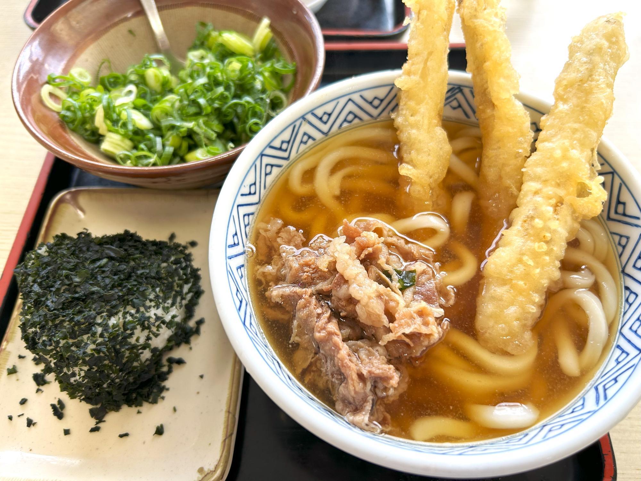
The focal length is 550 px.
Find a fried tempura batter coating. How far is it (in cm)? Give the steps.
Location: (552, 190)
Opposite edges: (496, 349), (614, 13)
Apparent size = √((614 − 496)² + (349 − 13)²) = 356 px
Actual size ≈ 15.0 cm
Distance = focal length × actual size ÷ apparent size = 550 × 15.0 ÷ 356 = 23.2 cm
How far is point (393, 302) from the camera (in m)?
0.223
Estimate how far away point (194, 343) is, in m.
0.280
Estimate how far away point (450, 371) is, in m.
0.239
